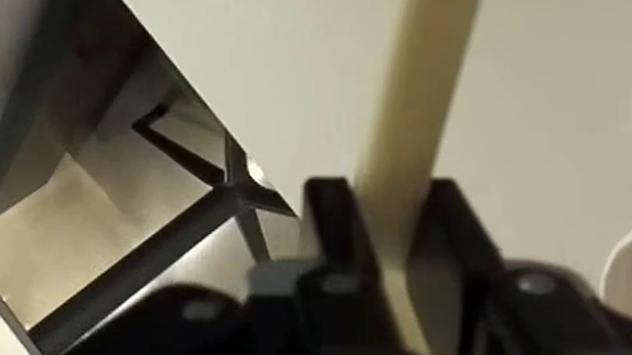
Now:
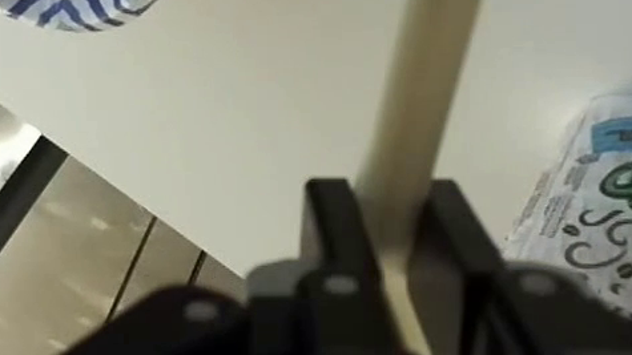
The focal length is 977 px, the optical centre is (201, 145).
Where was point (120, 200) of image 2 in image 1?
hidden
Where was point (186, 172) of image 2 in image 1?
[335, 149]
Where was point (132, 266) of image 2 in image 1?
out of view
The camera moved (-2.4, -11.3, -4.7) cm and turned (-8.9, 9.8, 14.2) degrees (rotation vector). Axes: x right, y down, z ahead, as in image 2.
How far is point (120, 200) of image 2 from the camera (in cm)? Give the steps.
Same point in image 1: hidden, so can't triangulate
Estimated depth: about 232.3 cm
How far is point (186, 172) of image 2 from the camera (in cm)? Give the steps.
Same point in image 1: (335, 149)
Lens distortion: small
Corrected for the turn = (335, 149) rotated by (8.9, -9.8, -14.2) degrees = (147, -15)
Disparity in y = -15 - 172 = -187 px
Pixels from centre = -15 - 145 = -160 px
Depth = (focal length * move down - pixels from centre * move ahead) / disparity = (977 * (-11.3) - (-160) * (-4.7)) / (-187) = (-11040.1 - 752) / (-187) = -11792.1 / (-187) = 63.1 cm
